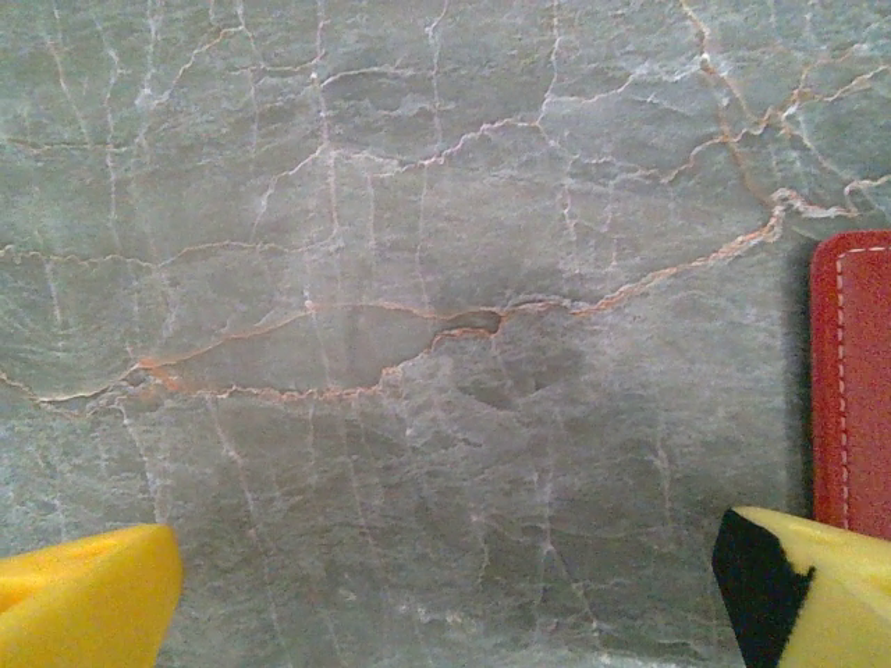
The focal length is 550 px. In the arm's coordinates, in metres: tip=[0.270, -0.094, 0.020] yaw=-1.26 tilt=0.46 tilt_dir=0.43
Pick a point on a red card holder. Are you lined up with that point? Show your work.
Red card holder: pixel (852, 263)
Spot straight below the gripper: (450, 516)
Offset right in the image ≈ 0.071 m
Offset up in the image ≈ 0.045 m
Image right, in the arm's axes = (cos(yaw), sin(yaw)) = (cos(-1.26), sin(-1.26)) = (0.306, -0.952)
Image up, in the arm's axes = (-sin(yaw), cos(yaw)) = (0.952, 0.306)
Move = offset right · image right + offset up · image up = 0.071 · (0.306, -0.952) + 0.045 · (0.952, 0.306) = (0.065, -0.054) m
Target = tip + move = (0.270, -0.094) + (0.065, -0.054) = (0.335, -0.148) m
Length of the move = √(0.065² + (-0.054)²) = 0.085 m
Lined up (within 0.02 m)? 0.085 ≥ 0.02, so no
